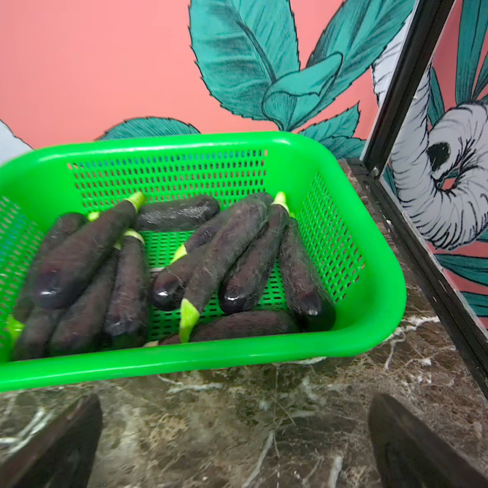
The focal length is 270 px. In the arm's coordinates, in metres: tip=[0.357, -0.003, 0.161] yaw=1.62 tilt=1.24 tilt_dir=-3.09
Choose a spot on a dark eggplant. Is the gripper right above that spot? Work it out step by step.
Dark eggplant: pixel (311, 306)
Going straight down, the gripper lands at: (234, 478)
Offset right in the image ≈ 0.070 m
Offset up in the image ≈ 0.113 m
Image right, in the arm's axes = (cos(yaw), sin(yaw)) = (cos(1.62), sin(1.62)) = (-0.049, 0.999)
Image up, in the arm's axes = (-sin(yaw), cos(yaw)) = (-0.999, -0.049)
Move = offset right * image right + offset up * image up = 0.070 * (-0.049, 0.999) + 0.113 * (-0.999, -0.049) = (-0.116, 0.064) m
Goal = tip + move = (0.357, -0.003) + (-0.116, 0.064) = (0.241, 0.061) m
Distance to move = sqrt((-0.116)^2 + 0.064^2) = 0.132 m
Lined up (within 0.02 m)? 0.132 >= 0.02, so no
